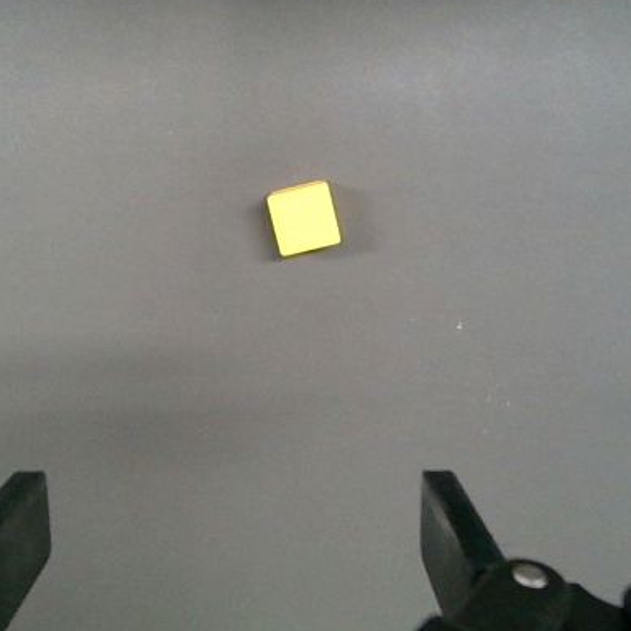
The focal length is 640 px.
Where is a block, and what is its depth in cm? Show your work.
Pixel: (301, 209)
Endpoints: (296, 185), (311, 249)
Apparent size = √((311 - 296)² + (249 - 185)²) = 66 px
Actual size ≈ 5.3 cm
Distance from the camera = focal length × actual size / apparent size = 640 × 5.3 / 66 = 51.4 cm
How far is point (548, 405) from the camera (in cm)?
57.8
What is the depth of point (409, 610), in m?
0.621
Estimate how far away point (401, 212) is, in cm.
55.6
